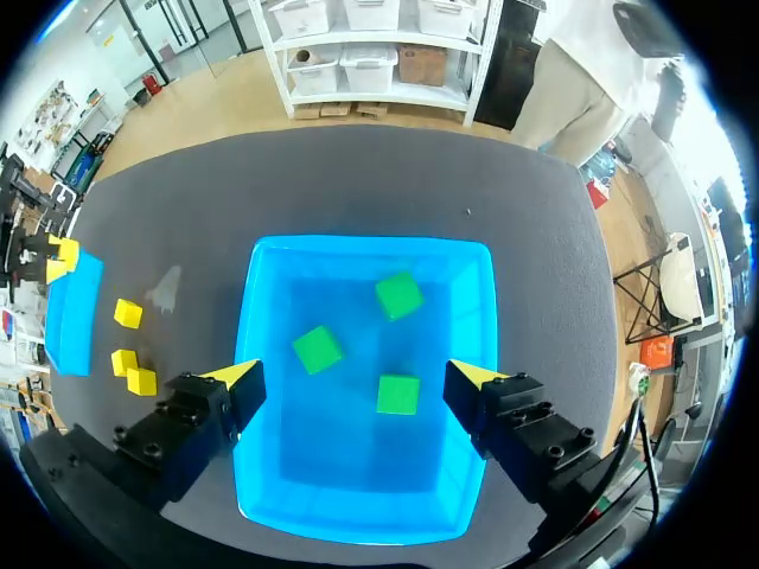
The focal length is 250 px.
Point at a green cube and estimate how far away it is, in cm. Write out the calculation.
Position in the image: (317, 349)
Opposite edges: (308, 333), (328, 367)
Span in the image = √((328 - 308)² + (367 - 333)²) = 39 px
Actual span ≈ 3.1 cm
Depth = focal length × actual span / span in the image = 250 × 3.1 / 39 = 19.9 cm
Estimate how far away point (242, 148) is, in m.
0.303
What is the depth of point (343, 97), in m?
1.153
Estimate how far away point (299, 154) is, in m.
0.286
